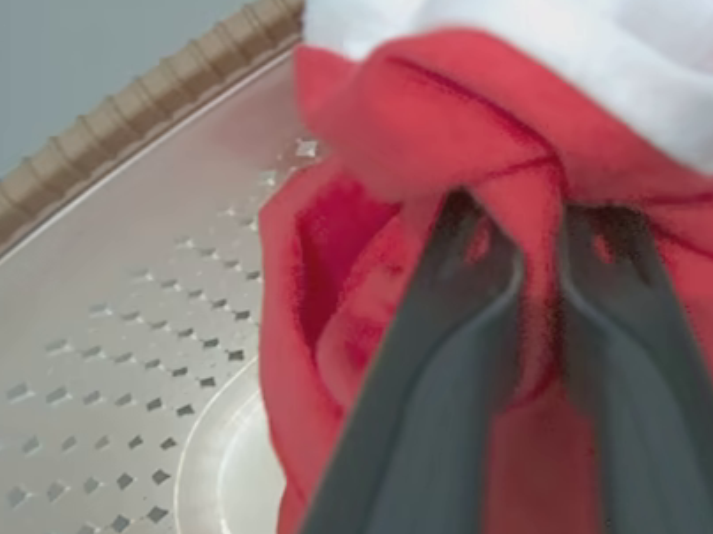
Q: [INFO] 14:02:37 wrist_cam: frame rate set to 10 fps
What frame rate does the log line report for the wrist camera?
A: The log line reports a frame rate of 10 fps.
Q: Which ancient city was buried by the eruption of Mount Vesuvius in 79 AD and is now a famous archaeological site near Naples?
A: Pompeii was buried by the eruption of Mount Vesuvius in 79 AD.
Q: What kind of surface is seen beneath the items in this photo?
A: It is a shiny, silvery surface perforated with rows of small diamond-shaped holes.
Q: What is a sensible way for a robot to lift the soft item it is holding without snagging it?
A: Keep a firm pinch on a fold and lift slowly straight up so it doesn't catch on anything.
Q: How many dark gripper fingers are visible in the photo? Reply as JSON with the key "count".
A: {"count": 2}
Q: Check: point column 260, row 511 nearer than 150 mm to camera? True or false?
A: false
